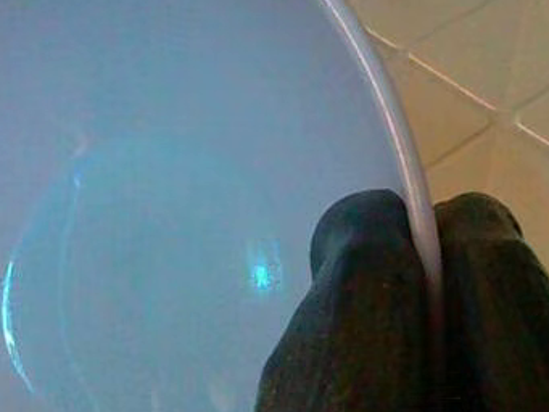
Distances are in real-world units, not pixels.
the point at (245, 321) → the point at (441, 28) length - 295 mm.
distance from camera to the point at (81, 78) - 136 mm.
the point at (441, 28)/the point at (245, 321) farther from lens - The point at (441, 28).
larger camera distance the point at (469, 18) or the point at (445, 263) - The point at (469, 18).
